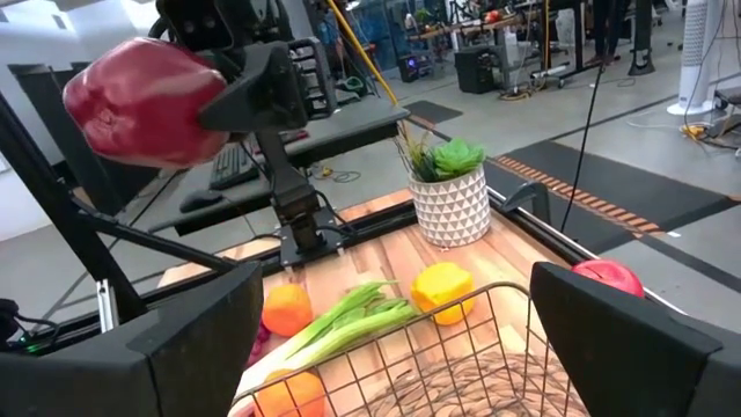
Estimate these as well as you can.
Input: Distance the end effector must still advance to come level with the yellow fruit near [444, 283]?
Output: 32.8 cm.
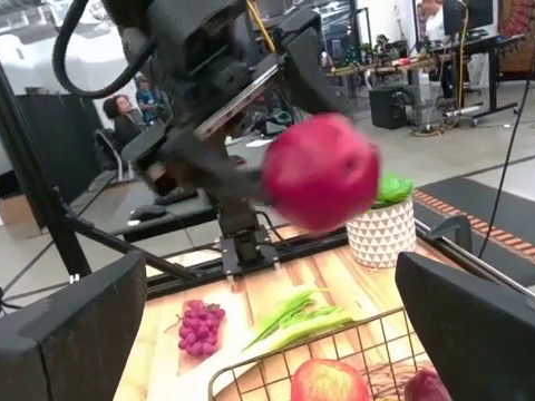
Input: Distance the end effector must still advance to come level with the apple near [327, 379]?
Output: 15.9 cm.
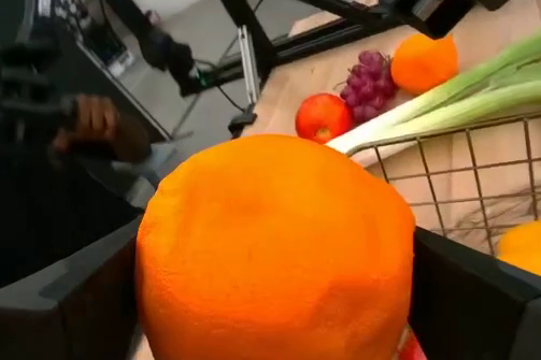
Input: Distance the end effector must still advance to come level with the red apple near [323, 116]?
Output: 33.2 cm.
